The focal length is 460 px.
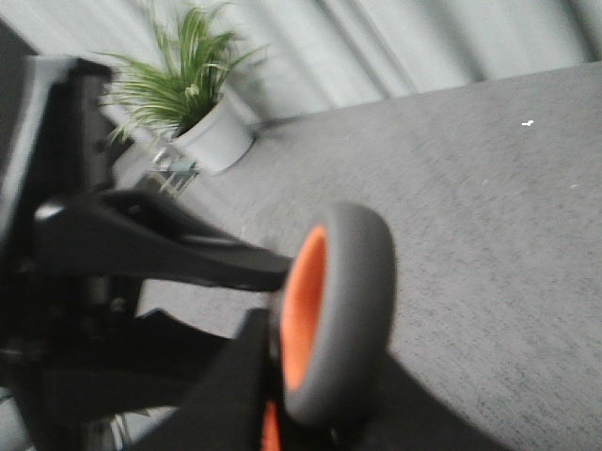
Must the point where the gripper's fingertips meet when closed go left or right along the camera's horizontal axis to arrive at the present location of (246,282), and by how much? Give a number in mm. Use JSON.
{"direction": "left", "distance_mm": 20}

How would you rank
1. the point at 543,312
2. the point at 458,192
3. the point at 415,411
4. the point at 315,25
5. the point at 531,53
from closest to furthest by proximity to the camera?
the point at 415,411, the point at 543,312, the point at 458,192, the point at 531,53, the point at 315,25

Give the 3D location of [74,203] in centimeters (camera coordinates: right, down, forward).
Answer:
(-7.4, -0.4, 15.0)

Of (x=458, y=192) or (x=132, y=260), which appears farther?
(x=458, y=192)

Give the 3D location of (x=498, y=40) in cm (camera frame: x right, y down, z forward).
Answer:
(24.7, -22.3, 59.3)

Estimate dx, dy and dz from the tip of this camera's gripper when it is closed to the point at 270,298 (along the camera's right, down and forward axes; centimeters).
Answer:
(-1.2, -0.4, 3.5)

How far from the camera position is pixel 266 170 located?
0.93 metres

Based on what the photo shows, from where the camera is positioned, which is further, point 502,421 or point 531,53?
point 531,53

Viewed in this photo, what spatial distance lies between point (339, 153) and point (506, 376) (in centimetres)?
49.4

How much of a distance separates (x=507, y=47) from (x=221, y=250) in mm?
567

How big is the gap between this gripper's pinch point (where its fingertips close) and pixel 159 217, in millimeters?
75

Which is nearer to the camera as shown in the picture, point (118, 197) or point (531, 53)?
point (118, 197)

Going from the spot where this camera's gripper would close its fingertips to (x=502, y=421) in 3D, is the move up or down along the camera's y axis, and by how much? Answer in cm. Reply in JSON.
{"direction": "down", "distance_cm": 11.1}

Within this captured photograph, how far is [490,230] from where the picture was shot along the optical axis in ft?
1.47

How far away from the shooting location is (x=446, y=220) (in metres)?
0.49

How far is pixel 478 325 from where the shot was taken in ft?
1.26

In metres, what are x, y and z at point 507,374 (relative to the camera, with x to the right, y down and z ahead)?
(0.149, 0.117, 0.342)

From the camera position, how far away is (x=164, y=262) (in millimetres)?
153

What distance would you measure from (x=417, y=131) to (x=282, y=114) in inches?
16.15

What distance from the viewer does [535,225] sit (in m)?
0.42

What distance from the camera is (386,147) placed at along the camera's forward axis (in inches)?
27.12

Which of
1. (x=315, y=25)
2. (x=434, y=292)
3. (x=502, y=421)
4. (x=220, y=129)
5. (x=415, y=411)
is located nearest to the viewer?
(x=415, y=411)

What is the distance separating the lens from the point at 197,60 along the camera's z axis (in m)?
0.92

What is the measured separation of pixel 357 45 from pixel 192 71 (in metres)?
0.37

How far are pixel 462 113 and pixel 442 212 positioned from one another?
18.6 centimetres

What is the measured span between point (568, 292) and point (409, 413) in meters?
0.34

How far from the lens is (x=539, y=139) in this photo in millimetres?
493
